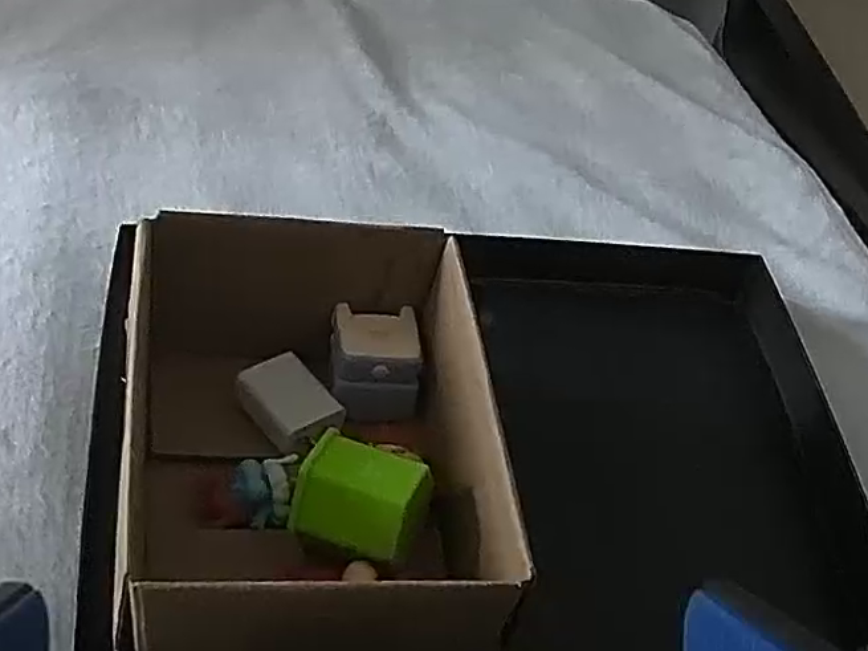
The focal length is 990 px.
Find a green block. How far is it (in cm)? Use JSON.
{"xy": [363, 499], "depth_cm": 37.1}
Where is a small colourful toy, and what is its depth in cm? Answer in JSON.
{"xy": [378, 361], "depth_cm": 43.8}
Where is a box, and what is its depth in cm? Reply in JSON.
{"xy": [223, 289], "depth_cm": 44.6}
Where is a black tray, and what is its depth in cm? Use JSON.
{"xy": [672, 438], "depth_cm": 49.2}
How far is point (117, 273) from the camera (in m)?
0.496
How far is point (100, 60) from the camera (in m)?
0.692
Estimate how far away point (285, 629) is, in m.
0.325
